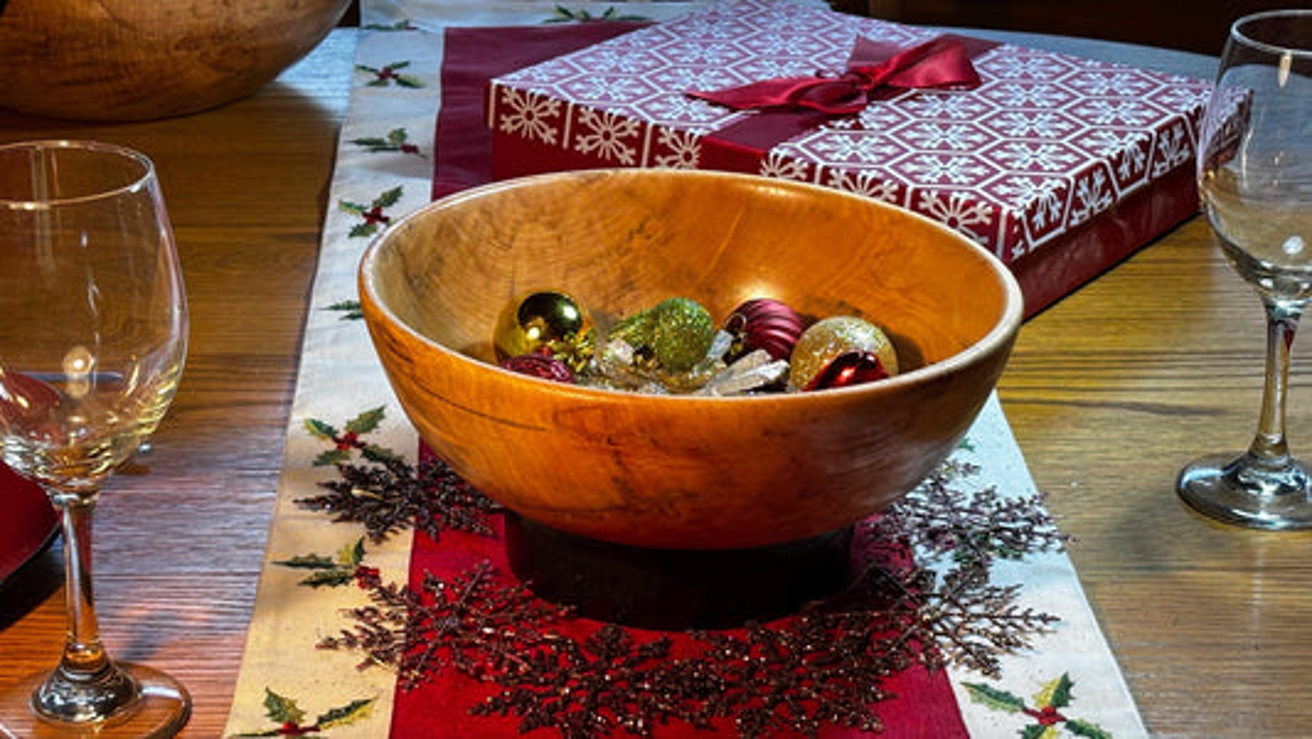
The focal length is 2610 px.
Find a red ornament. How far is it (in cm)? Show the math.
Position in the image: (848, 370)
Edges: (808, 383), (882, 363)
Span in the image = √((882 - 808)² + (383 - 363)²) = 77 px
Real span ≈ 3.4 cm
Depth = focal length × real span / span in the image = 2610 × 3.4 / 77 = 115.2 cm
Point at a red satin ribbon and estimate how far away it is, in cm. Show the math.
Position in the image: (857, 80)
Edges: (690, 94), (968, 60)
Span in the image = √((968 - 690)² + (94 - 60)²) = 280 px
Real span ≈ 17.9 cm
Depth = focal length × real span / span in the image = 2610 × 17.9 / 280 = 166.9 cm
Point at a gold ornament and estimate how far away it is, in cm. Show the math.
Position in the image: (545, 328)
Edges: (498, 323), (594, 333)
Span in the image = √((594 - 498)² + (333 - 323)²) = 97 px
Real span ≈ 4.6 cm
Depth = focal length × real span / span in the image = 2610 × 4.6 / 97 = 123.8 cm
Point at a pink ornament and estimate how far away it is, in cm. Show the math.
Position in the image: (766, 326)
Edges: (727, 321), (801, 333)
Span in the image = √((801 - 727)² + (333 - 321)²) = 75 px
Real span ≈ 3.6 cm
Depth = focal length × real span / span in the image = 2610 × 3.6 / 75 = 125.3 cm
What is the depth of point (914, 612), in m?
1.163
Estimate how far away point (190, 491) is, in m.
1.259
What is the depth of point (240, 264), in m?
1.564
